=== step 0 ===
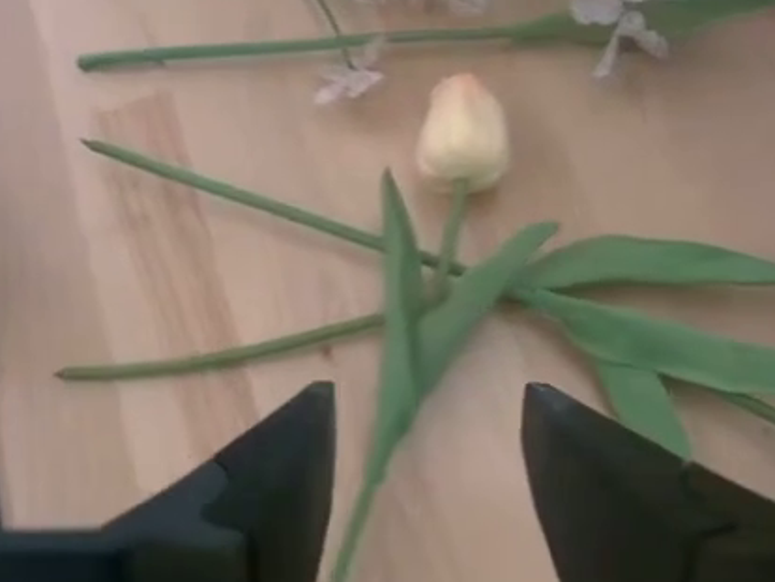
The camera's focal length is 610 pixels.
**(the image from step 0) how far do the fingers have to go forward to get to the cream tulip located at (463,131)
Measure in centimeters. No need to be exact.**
12

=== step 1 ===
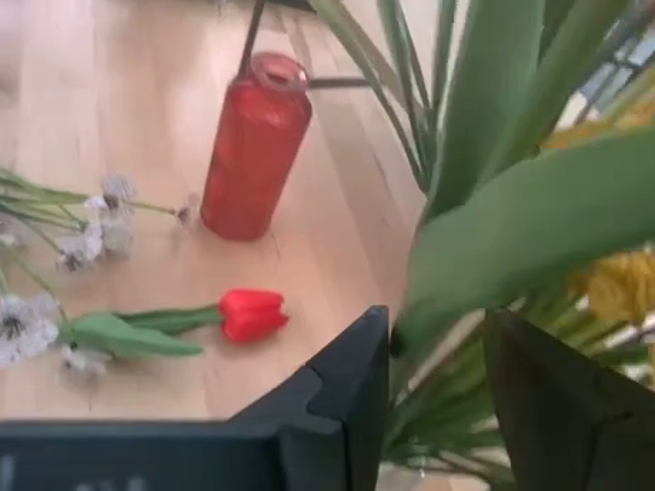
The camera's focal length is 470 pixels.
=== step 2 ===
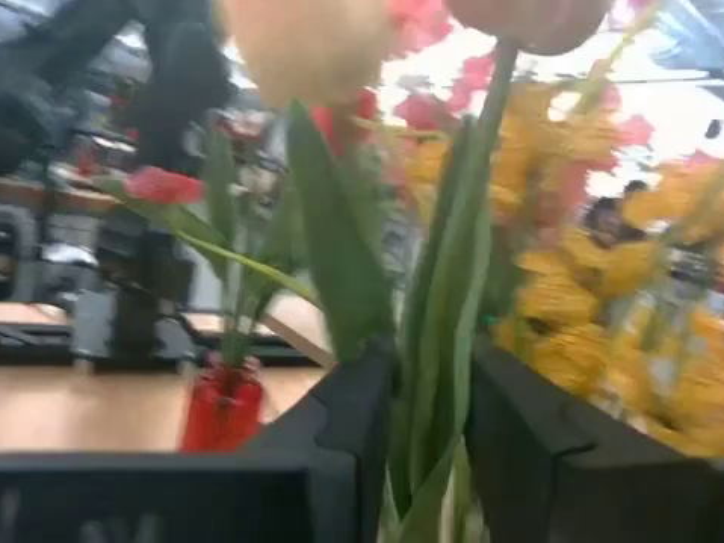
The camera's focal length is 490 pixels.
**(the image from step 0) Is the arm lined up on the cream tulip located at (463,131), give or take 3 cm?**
No

